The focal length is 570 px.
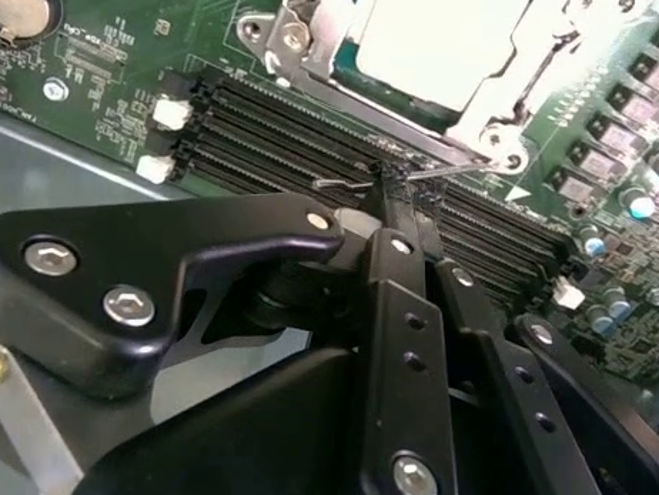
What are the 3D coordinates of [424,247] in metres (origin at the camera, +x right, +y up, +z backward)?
(0.022, 0.000, -0.133)

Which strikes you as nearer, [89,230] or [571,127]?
[89,230]

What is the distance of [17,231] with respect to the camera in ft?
0.250

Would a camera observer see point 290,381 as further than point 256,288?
No

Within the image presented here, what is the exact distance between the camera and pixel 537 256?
0.670ft

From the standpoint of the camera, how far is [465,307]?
11.4 cm

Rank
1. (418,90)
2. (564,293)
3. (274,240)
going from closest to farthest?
(274,240), (418,90), (564,293)

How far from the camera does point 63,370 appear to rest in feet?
0.229

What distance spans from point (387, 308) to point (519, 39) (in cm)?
10.7

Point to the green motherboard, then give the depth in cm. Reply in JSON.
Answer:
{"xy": [103, 37], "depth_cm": 17.7}

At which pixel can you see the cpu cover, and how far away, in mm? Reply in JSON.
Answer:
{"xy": [295, 16], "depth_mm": 164}

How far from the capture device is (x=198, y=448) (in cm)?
6.4

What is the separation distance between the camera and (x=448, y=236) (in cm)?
20.4

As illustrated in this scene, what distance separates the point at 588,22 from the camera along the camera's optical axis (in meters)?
0.160

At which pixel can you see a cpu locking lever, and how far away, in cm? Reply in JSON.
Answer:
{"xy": [334, 183], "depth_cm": 19.4}

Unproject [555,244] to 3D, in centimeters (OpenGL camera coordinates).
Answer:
(8.1, 0.1, -20.0)

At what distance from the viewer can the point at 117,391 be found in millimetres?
72

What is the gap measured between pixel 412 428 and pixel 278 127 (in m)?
0.135

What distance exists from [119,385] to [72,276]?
1.6cm
